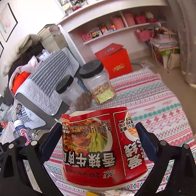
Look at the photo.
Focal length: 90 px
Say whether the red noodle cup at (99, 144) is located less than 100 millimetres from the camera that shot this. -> yes
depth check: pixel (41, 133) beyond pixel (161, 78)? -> yes
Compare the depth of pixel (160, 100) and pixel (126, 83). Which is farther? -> pixel (126, 83)
